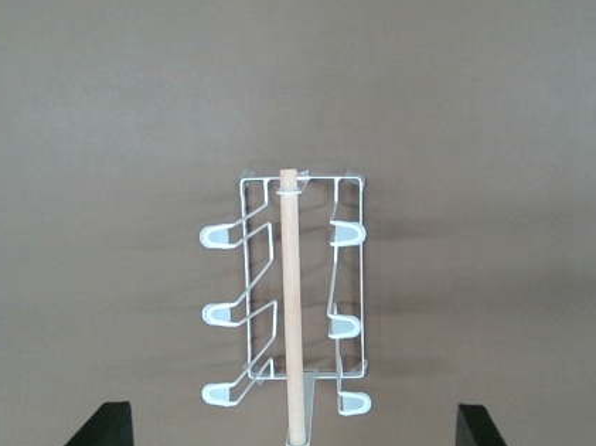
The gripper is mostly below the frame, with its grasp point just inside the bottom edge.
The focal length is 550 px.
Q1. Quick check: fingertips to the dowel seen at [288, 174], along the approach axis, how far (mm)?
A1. 273 mm

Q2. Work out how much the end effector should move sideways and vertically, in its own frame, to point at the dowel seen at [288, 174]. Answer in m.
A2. left 0.022 m, up 0.081 m

